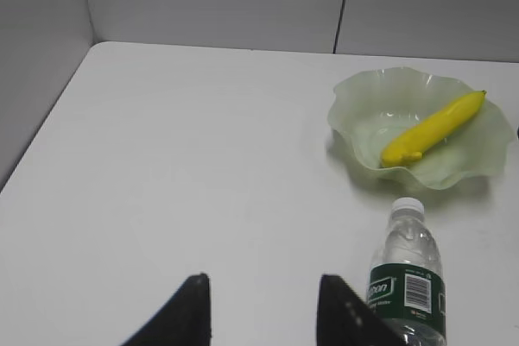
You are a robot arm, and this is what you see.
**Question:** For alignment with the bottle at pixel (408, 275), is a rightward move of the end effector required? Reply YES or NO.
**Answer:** YES

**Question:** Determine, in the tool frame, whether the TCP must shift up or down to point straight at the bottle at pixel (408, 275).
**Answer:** Move the gripper down.

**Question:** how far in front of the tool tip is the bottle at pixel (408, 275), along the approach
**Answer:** It's 19.6cm.

